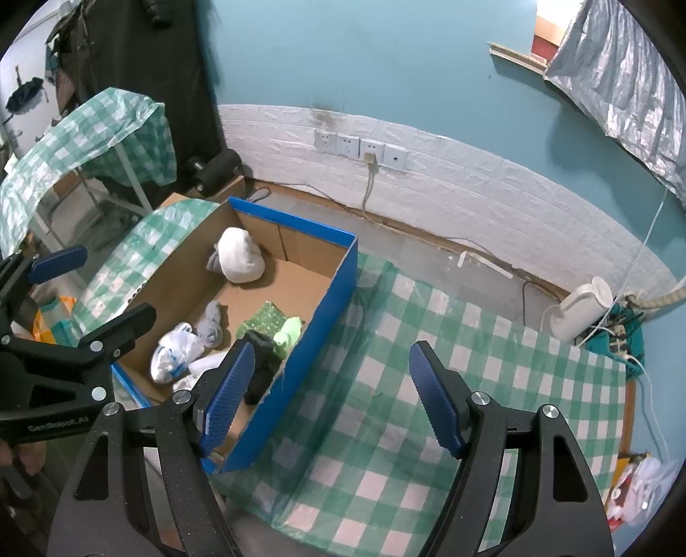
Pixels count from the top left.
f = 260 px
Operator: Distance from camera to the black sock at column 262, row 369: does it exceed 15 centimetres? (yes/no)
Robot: yes
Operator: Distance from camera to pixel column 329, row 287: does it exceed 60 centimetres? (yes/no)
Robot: no
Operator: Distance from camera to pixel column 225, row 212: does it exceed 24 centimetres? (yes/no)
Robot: yes
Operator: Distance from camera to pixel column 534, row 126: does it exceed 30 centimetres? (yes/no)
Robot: yes
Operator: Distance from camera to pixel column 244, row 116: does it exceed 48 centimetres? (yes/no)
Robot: yes
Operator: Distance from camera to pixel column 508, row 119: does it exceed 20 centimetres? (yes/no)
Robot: yes
